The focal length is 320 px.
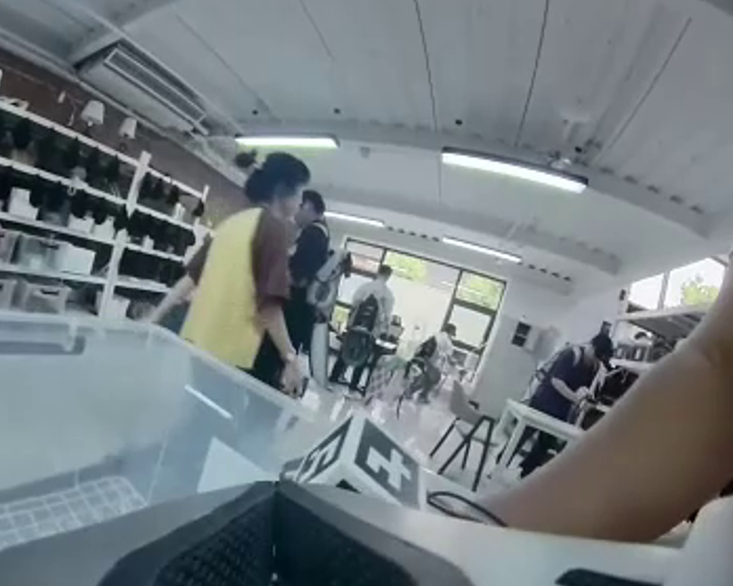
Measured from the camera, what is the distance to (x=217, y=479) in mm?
345

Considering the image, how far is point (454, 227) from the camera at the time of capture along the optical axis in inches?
187.39

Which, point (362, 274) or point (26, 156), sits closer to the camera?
point (26, 156)

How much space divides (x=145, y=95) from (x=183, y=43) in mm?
767

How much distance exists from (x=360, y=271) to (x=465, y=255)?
1.698 m

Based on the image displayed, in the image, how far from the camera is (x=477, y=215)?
468.5 centimetres

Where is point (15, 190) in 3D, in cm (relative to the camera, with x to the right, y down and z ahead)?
(-270.1, -95.8, 148.4)

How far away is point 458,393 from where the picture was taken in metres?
2.734

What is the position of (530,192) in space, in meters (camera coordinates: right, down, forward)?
(1.877, -1.128, 3.575)

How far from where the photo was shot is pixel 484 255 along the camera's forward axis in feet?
17.164

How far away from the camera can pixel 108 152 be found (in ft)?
7.301

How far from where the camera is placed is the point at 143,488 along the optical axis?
379mm

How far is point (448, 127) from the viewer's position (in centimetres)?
289.1

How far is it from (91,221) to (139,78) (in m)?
1.506

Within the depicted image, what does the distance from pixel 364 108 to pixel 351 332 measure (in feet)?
7.657

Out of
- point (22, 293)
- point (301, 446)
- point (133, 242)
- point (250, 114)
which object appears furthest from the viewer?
point (250, 114)

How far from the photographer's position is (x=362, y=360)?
3.623 metres

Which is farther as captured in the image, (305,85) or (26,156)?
(305,85)

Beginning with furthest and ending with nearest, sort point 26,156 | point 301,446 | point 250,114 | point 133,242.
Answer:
point 250,114 > point 133,242 > point 26,156 > point 301,446

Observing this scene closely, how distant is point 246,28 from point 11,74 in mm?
2321

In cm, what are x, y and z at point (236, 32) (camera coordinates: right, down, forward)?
(-87.3, -213.3, 202.2)

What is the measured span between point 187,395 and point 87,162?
10.435ft

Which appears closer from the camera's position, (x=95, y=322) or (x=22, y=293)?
(x=95, y=322)
